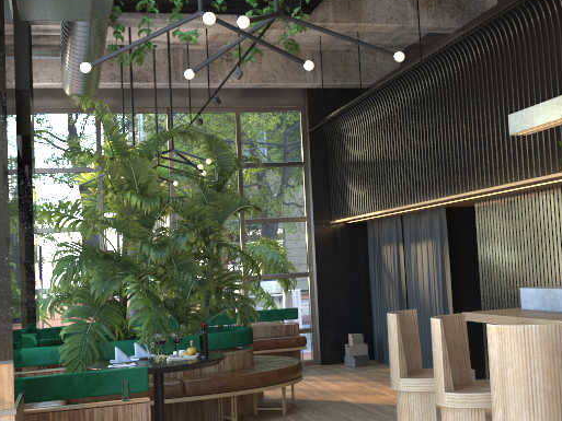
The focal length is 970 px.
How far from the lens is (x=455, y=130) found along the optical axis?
953cm

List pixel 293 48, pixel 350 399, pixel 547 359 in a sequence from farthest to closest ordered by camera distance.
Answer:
pixel 350 399, pixel 293 48, pixel 547 359

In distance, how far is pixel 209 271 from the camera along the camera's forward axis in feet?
34.5

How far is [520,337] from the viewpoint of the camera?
14.8ft

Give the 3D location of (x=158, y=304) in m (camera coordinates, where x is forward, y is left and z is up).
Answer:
(9.76, 1.18, -0.92)

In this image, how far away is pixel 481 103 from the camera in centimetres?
885

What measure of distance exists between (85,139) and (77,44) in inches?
201

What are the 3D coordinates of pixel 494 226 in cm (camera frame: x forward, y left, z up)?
(986, -220, -17)

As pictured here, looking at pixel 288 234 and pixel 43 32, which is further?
pixel 288 234

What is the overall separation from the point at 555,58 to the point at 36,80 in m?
7.62

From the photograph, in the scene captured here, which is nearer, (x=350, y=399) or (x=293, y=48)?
(x=293, y=48)

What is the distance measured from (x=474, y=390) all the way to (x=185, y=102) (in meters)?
9.43

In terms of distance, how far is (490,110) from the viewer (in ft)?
28.3

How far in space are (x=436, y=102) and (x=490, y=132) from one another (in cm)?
131

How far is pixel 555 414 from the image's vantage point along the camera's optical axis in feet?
14.6

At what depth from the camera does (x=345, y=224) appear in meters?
14.3

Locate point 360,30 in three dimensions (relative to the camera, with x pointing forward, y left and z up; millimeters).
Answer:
(10532, -867, 1973)

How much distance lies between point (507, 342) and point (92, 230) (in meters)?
6.74

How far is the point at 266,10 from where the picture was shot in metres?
9.15

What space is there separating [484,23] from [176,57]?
21.1ft

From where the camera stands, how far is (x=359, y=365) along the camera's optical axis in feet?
44.2

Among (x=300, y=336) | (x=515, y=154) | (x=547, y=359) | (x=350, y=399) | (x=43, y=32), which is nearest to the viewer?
(x=547, y=359)

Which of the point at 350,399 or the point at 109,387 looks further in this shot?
the point at 350,399
